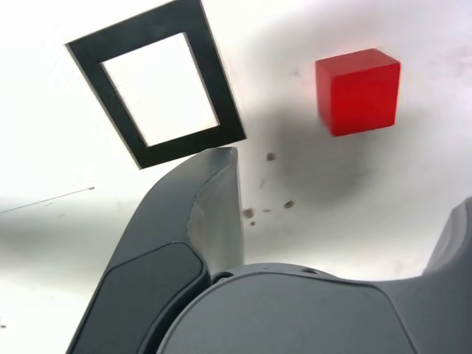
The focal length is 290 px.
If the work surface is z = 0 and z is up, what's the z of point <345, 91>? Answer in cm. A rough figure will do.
about 4cm
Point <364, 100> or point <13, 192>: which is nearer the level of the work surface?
point <13, 192>
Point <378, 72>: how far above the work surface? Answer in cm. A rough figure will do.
about 4cm
